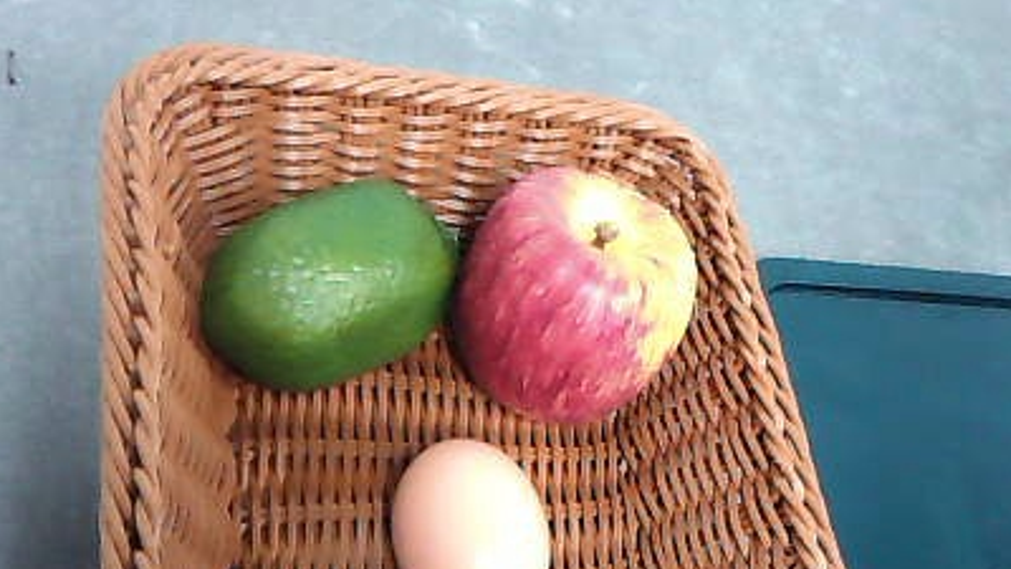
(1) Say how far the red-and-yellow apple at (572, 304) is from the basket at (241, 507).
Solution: 0.112 metres
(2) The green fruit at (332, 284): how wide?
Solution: 0.052 metres
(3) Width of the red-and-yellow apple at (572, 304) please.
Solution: 0.066 metres
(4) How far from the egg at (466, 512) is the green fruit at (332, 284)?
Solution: 0.073 metres
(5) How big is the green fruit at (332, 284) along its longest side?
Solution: 0.077 metres
